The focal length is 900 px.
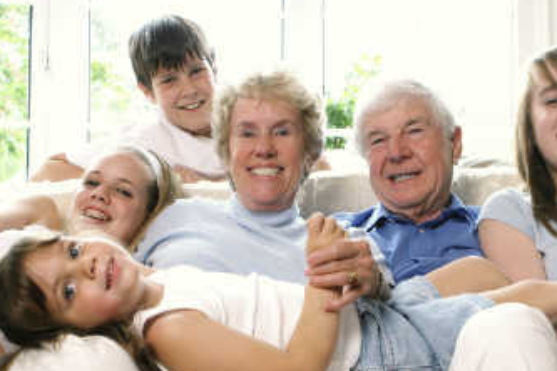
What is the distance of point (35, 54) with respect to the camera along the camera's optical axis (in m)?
3.55

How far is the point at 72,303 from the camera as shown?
4.20 ft

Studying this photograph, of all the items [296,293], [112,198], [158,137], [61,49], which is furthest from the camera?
[61,49]

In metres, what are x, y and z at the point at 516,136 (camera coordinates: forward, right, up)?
(1.85, 0.49, 0.10)

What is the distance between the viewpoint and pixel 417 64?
3837 mm

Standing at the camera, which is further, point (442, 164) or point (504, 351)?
point (442, 164)

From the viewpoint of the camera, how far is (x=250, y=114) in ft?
5.76

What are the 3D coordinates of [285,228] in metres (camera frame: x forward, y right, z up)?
(1.76, 0.01, -0.08)

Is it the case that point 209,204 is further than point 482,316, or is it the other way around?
point 209,204

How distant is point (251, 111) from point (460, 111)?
221 centimetres

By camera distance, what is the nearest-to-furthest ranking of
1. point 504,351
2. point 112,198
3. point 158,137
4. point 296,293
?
point 504,351 → point 296,293 → point 112,198 → point 158,137

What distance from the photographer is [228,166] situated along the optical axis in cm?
182

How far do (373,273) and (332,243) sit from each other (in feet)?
0.33

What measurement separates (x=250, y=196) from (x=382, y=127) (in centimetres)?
31

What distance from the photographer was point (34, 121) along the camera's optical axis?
11.6ft

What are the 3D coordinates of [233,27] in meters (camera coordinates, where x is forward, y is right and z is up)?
(3.73, -0.19, 0.65)

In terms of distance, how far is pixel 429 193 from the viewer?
1810 mm

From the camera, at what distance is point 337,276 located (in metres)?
1.24

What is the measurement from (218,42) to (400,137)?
6.68 ft

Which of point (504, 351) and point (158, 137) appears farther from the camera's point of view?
point (158, 137)

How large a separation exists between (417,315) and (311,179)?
2.38 ft

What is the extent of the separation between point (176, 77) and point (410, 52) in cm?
171

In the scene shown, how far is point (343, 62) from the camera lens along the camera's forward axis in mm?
3812
